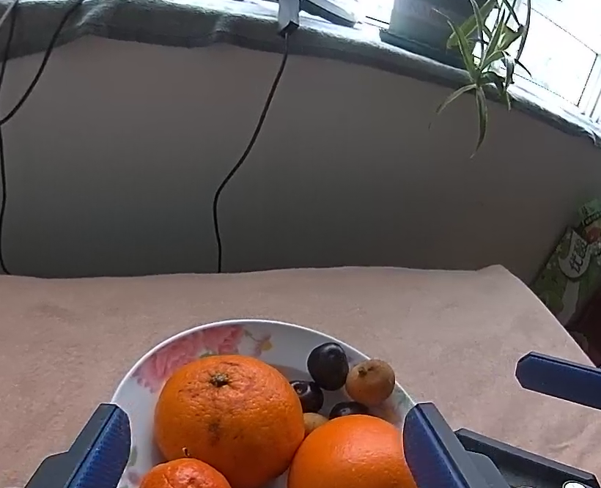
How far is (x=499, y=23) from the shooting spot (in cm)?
40.9

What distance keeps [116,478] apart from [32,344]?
0.196 metres

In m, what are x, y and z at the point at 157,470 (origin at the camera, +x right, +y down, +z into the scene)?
(-0.056, 0.089, 0.156)

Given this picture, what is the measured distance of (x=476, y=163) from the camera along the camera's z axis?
0.597 m

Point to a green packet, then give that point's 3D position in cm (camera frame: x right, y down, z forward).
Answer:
(587, 243), at (56.0, -1.5, 74.9)

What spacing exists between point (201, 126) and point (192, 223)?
0.109m

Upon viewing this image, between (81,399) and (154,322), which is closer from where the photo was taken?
(81,399)

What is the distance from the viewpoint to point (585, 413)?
1.078ft

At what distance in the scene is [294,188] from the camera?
503 millimetres

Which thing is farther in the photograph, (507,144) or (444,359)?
(507,144)

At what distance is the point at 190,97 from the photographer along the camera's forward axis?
40.3 cm

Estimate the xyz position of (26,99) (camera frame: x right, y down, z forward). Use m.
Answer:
(-0.243, -0.138, 0.338)

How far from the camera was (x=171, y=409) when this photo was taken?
0.187m

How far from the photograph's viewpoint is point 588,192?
75.0 cm

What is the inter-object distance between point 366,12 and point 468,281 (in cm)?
101.7

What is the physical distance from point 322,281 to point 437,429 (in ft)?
0.959

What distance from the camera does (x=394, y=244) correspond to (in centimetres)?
62.1

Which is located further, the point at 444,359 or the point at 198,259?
the point at 198,259
